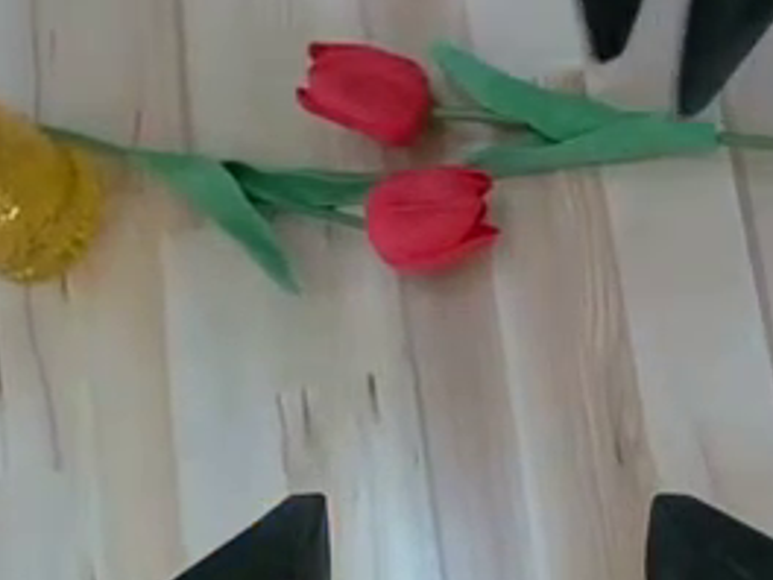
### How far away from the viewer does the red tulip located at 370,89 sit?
That's 13.3 in.

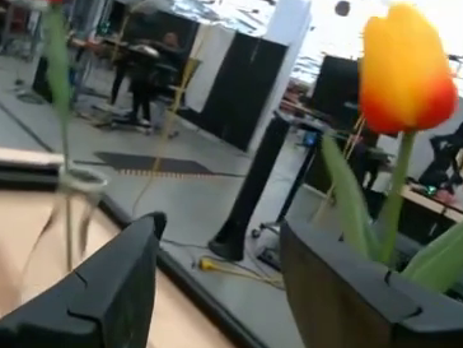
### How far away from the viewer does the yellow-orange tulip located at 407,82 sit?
That's 5.6 in.

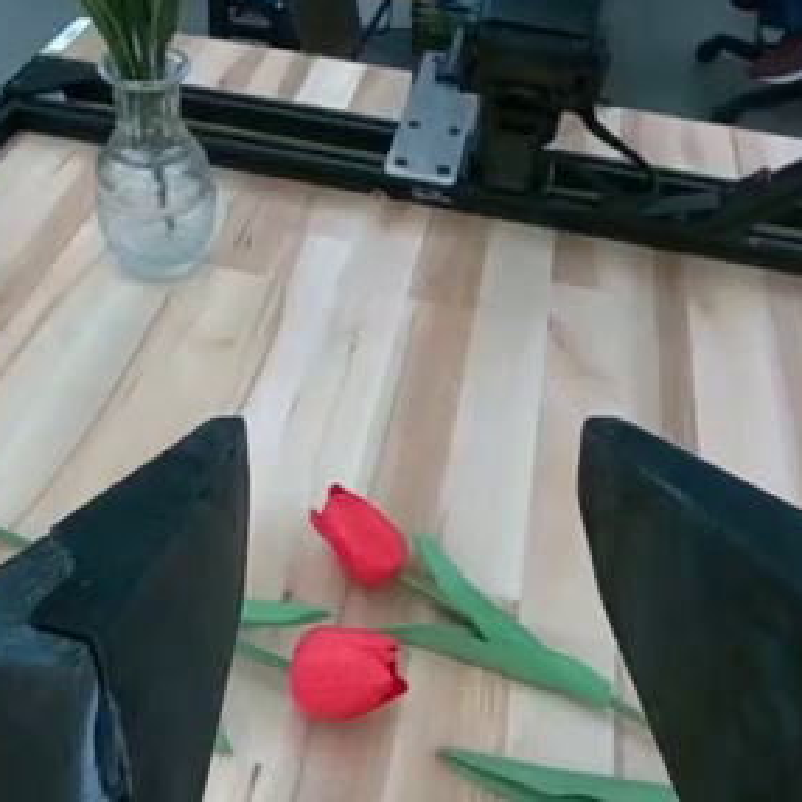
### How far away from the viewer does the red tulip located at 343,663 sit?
That's 13.9 in.

